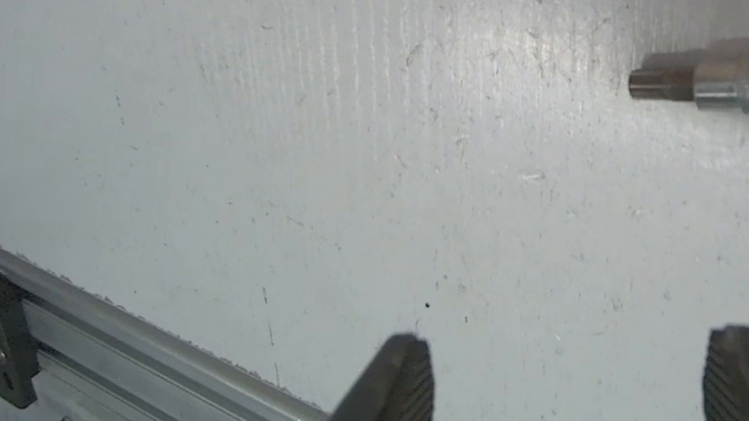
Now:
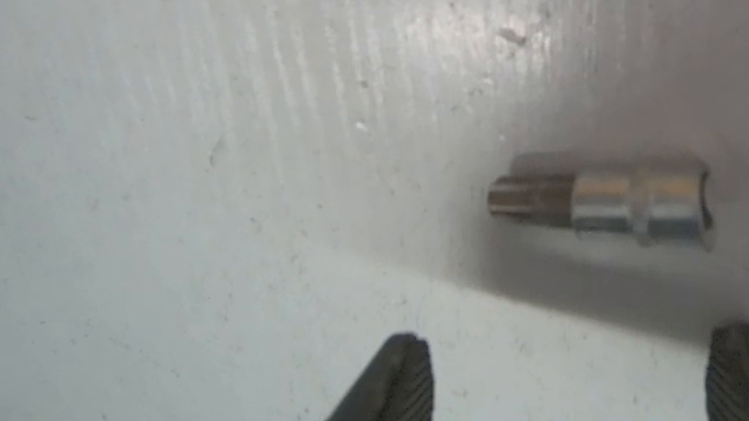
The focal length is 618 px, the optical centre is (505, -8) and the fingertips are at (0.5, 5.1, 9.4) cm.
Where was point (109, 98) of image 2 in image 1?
[335, 11]
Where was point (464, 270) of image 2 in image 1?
[596, 147]
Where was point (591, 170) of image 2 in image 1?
[706, 62]
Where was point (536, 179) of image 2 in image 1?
[664, 69]
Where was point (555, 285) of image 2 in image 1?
[667, 157]
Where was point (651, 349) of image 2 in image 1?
[736, 212]
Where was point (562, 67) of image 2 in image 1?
out of view
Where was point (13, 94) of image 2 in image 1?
[254, 9]
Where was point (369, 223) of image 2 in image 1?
[526, 110]
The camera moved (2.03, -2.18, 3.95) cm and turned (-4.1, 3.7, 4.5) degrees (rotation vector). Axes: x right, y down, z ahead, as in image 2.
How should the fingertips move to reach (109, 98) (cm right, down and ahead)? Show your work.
Same point in image 1: (335, 11)
Lens distortion: small
Corrected for the turn = (335, 11) rotated by (4.1, -3.7, -4.5) degrees = (292, -18)
Parallax in x = 292 - 109 = 183 px
Pixels from centre = 292 - 505 = -213 px
Depth = (focal length · move right - pixels from centre · move ahead) / parallax = (618 · 2.03 - (-213) · 3.95) / 183 = (1254.54 - (-841.35)) / 183 = 2095.89 / 183 = 11.5 cm
Right of the camera ≈ -7.4 cm
Down from the camera ≈ 1.8 cm
Offset = (right, down, depth) - fingertips = (-7.4, 1.8, 11.5) - (0.5, 5.1, 9.4) = (-7.9, -3.3, 2.1) cm
Would closing now pinch that exact spot? no
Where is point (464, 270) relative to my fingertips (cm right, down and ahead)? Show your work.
Same point in image 1: (596, 147)
Lens distortion: small
Corrected for the turn = (596, 147) rotated by (4.1, -3.7, -4.5) degrees = (564, 94)
Parallax in y = 94 - 270 = -176 px
Pixels from centre = 94 - (-8) = 102 px
Depth = (focal length · move down - pixels from centre · move ahead) / parallax = (618 · (-2.18) - 102 · 3.95) / (-176) = (-1347.24 - 402.9) / (-176) = -1750.14 / (-176) = 9.9 cm
Right of the camera ≈ -0.7 cm
Down from the camera ≈ 4.2 cm
Offset = (right, down, depth) - fingertips = (-0.7, 4.2, 9.9) - (0.5, 5.1, 9.4) = (-1.2, -0.9, 0.5) cm
Would closing now pinch that exact spot? maybe
